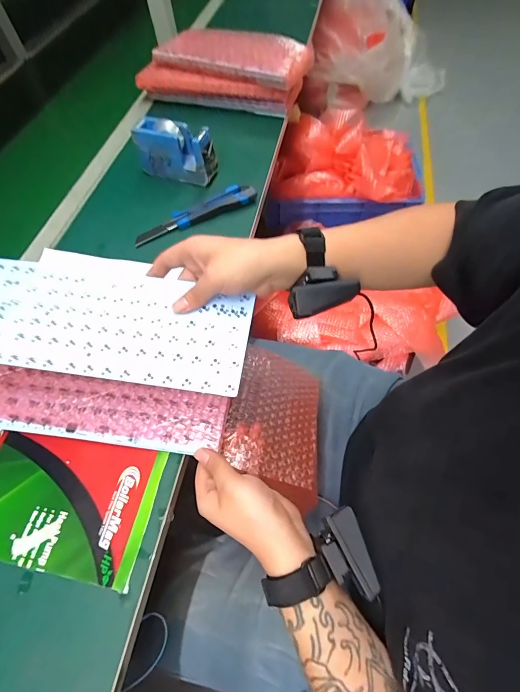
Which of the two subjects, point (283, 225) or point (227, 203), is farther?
point (283, 225)

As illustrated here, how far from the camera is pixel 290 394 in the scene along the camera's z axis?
428 mm

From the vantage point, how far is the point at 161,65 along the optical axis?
72.7 cm

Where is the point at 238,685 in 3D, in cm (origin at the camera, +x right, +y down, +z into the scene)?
(-2.6, 41.4, 41.5)

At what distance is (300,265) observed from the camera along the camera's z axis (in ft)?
1.12

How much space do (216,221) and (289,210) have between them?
642 mm

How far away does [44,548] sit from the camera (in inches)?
13.10

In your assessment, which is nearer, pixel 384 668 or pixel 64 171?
pixel 384 668

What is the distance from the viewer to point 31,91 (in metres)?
1.07

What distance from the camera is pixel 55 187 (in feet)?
4.35

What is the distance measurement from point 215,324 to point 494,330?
240 millimetres

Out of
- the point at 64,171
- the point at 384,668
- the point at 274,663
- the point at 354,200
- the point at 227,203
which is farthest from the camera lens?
the point at 64,171

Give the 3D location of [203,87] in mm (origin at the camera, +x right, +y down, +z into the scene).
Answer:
(-115, -527, 694)

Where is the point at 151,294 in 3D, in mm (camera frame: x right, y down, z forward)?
(-118, -56, 369)

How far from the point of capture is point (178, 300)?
356mm

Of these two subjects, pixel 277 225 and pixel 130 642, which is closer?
pixel 130 642

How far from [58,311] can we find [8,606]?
283 millimetres

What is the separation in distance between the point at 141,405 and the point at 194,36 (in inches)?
30.82

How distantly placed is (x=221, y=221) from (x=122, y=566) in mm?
487

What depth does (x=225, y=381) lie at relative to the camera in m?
0.33

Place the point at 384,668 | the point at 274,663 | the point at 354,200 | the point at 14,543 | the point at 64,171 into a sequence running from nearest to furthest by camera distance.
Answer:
1. the point at 384,668
2. the point at 14,543
3. the point at 274,663
4. the point at 354,200
5. the point at 64,171

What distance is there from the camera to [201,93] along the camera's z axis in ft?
2.31

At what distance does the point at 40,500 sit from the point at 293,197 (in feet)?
3.44
